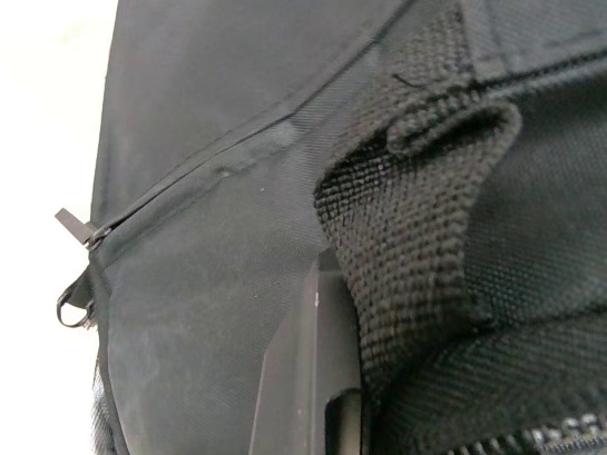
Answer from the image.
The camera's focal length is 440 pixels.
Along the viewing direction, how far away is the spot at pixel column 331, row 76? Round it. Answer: It's 13 centimetres away.
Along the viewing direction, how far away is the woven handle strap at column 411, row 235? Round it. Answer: It's 6 centimetres away.
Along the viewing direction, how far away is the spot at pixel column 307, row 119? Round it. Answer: It's 14 centimetres away.
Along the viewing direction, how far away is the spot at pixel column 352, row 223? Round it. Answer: It's 7 centimetres away.
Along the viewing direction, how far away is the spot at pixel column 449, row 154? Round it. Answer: It's 6 centimetres away.
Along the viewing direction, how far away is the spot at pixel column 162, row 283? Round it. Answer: It's 17 centimetres away.
